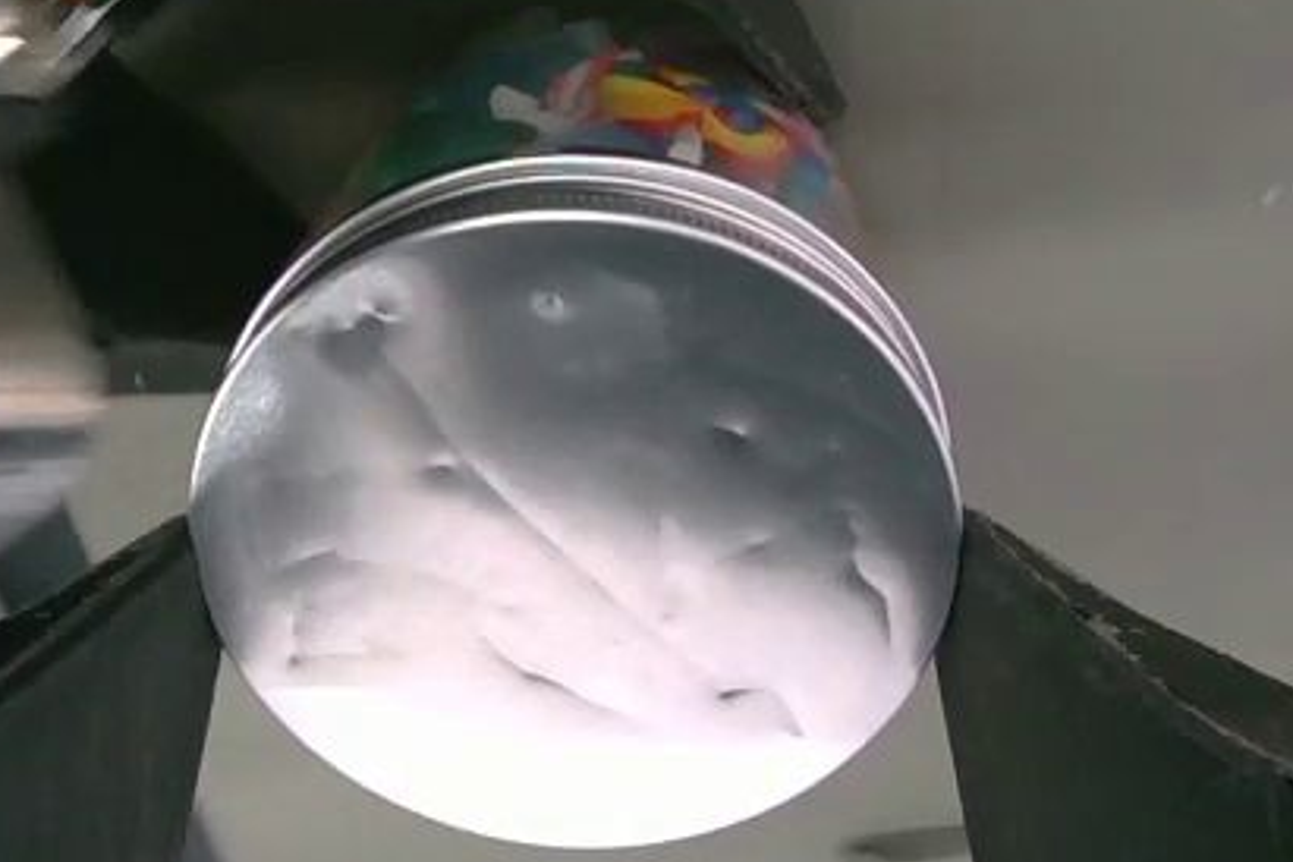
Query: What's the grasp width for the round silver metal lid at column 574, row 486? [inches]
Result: approximately 2.9 inches
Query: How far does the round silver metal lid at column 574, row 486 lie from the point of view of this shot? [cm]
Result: approximately 11.7 centimeters
